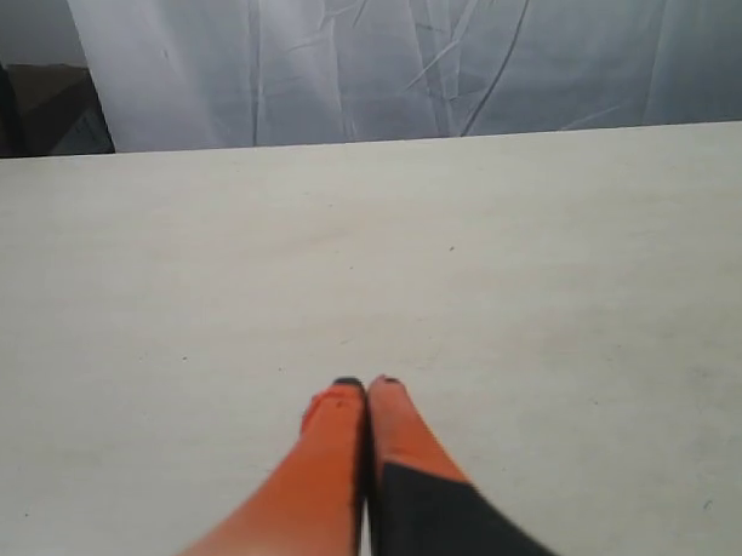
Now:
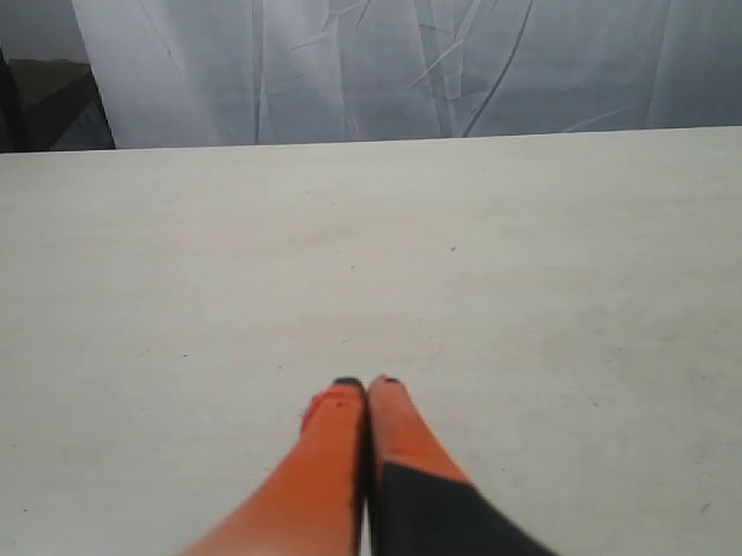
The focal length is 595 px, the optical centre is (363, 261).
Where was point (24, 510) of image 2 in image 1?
[25, 516]
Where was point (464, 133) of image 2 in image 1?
[463, 132]
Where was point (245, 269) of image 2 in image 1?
[244, 271]
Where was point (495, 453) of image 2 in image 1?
[495, 453]
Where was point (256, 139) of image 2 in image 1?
[254, 141]
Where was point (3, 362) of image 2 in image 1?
[2, 368]
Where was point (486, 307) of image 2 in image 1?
[485, 306]
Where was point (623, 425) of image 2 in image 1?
[623, 423]
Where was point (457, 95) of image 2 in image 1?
[455, 93]
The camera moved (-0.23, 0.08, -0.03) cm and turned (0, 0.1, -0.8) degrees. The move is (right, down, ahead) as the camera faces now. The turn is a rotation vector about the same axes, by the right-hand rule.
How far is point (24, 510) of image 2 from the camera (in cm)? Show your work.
Same point in image 1: (25, 516)
Lens distortion: small
Without the rotation = (25, 516) rotated by (0, -0.1, 0.8) degrees = (20, 511)
Disparity in x = 20 − 24 = -4 px, too small to triangulate
Depth by eye ≈ 30.2 cm
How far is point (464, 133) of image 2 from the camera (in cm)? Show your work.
Same point in image 1: (463, 132)
Lens distortion: small
Without the rotation = (463, 132) rotated by (0, -0.1, 0.8) degrees = (464, 133)
Disparity in x = 464 − 464 = 0 px, too small to triangulate
Depth by eye ≈ 82.2 cm
